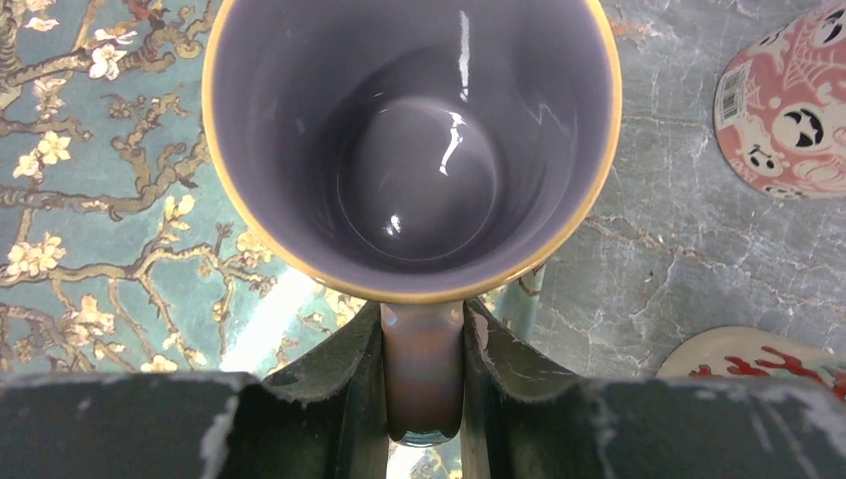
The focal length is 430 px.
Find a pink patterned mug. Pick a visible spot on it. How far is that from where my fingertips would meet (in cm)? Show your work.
Where the fingertips would meet: pixel (424, 294), depth ≈ 14.9 cm
Pink patterned mug: pixel (783, 110), depth ≈ 17.8 cm
Ahead = object depth - fingertip depth = 17.8 - 14.9 = 2.9 cm
Right of the fingertips ≈ 15.0 cm
Down from the fingertips ≈ -7.3 cm
Straight-line distance = sqrt(ahead^2 + right^2 + down^2) = sqrt(2.9^2 + 15.0^2 + (-7.3)^2) = 16.9 cm
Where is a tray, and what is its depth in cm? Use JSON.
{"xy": [90, 220], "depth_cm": 19.7}
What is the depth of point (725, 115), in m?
0.209
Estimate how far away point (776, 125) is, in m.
0.184
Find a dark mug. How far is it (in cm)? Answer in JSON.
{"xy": [409, 150], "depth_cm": 14.9}
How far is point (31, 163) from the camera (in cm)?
19.6
